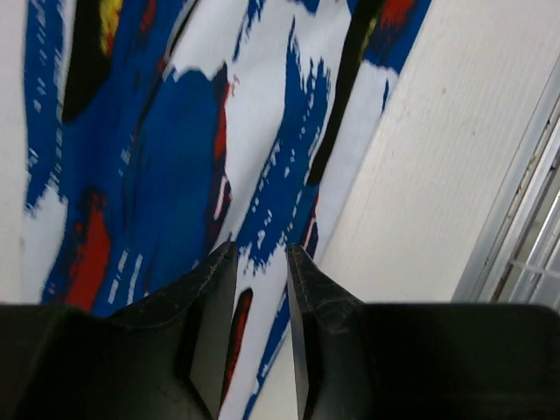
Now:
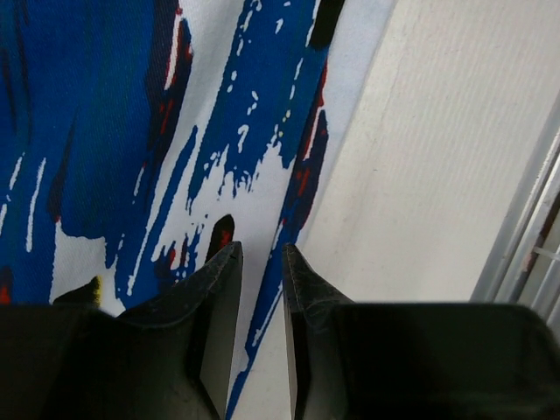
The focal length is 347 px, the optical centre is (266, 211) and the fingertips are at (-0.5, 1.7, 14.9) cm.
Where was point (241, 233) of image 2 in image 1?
[257, 300]
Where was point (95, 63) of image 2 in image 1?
[175, 203]
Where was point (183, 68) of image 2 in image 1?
[225, 207]
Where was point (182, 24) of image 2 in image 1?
[226, 185]
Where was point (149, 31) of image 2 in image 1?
[207, 186]
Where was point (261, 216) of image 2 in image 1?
[271, 289]
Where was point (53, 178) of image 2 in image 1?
[147, 268]
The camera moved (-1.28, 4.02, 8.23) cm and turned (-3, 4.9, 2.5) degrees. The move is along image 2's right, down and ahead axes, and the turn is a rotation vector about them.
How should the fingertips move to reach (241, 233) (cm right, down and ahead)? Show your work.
Same point in image 1: (257, 300)
Lens distortion: small
Without the rotation = (257, 300) rotated by (3, -4.9, -2.5) degrees = (231, 282)
Shift in y = 282 - 233 = 49 px
Pixels from centre = 282 - 211 = 71 px
Depth = (focal length · move down - pixels from centre · move ahead) / shift = (347 · 4.02 - 71 · 8.23) / 49 = (1394.94 - 584.33) / 49 = 810.61 / 49 = 16.5 cm
Right of the camera = (x - centre x) · depth / focal length = (241 - 266) · 16.5 / 347 = -1.2 cm
Down from the camera = (y - centre y) · depth / focal length = (233 - 211) · 16.5 / 347 = 1.0 cm
Offset = (right, down, depth) - fingertips = (-1.2, 1.0, 16.5) - (-0.5, 1.7, 14.9) = (-0.7, -0.7, 1.6) cm
Would closing now pinch that exact spot? maybe
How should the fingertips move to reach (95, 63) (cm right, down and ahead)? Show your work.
Same point in image 1: (175, 203)
Lens distortion: small
Without the rotation = (175, 203) rotated by (3, -4.9, -2.5) degrees = (142, 189)
Shift in y = 189 - 63 = 126 px
Pixels from centre = 189 - 211 = -22 px
Depth = (focal length · move down - pixels from centre · move ahead) / shift = (347 · 4.02 - (-22) · 8.23) / 126 = (1394.94 - (-181.06)) / 126 = 1576 / 126 = 12.5 cm
Right of the camera = (x - centre x) · depth / focal length = (95 - 266) · 12.5 / 347 = -6.2 cm
Down from the camera = (y - centre y) · depth / focal length = (63 - 211) · 12.5 / 347 = -5.3 cm
Offset = (right, down, depth) - fingertips = (-6.2, -5.3, 12.5) - (-0.5, 1.7, 14.9) = (-5.7, -7.0, -2.4) cm
Would closing now pinch that exact spot? no
